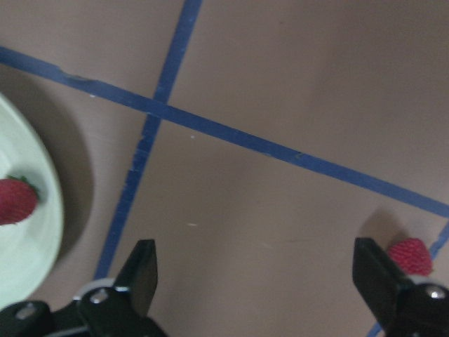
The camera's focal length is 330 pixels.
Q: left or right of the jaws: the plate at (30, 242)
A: left
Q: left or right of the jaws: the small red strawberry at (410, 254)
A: right
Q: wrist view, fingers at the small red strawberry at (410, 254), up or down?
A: down
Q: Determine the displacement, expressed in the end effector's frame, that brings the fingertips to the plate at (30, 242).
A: left: 15.1 cm, down: 2.7 cm, forward: 6.0 cm
